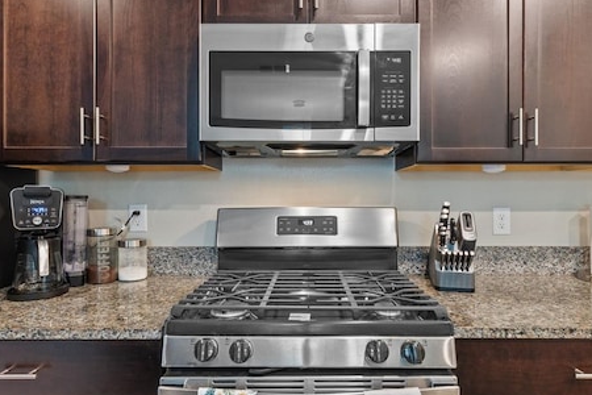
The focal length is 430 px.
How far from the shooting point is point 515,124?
1481 mm

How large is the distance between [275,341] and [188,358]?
226mm

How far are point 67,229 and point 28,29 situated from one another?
0.71 metres

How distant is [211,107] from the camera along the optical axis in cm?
145

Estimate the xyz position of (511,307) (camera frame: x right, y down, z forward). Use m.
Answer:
(0.67, 0.34, 1.31)

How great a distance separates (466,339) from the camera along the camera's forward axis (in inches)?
44.9

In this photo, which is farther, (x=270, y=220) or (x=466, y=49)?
(x=270, y=220)

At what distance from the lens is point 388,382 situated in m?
1.07

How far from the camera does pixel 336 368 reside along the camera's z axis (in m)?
1.09

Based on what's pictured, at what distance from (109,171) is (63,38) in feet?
1.82

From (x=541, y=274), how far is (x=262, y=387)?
1.34 meters

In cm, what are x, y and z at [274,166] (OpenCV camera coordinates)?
(-9, -13, 186)

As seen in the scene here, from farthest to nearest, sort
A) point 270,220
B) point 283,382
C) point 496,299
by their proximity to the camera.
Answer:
point 270,220 > point 496,299 > point 283,382

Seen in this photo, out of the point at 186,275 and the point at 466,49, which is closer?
the point at 466,49

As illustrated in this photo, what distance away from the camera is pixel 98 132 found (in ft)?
4.91

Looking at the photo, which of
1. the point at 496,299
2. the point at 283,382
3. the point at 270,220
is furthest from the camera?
the point at 270,220

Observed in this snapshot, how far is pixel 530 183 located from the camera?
6.04 ft

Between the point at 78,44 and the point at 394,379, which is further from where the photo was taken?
the point at 78,44

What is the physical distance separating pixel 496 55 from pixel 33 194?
5.39ft

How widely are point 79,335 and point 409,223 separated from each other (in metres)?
1.30

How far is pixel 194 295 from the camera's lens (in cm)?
132

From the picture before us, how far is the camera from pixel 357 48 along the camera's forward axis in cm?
144

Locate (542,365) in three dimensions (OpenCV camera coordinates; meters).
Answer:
(0.67, 0.45, 1.13)
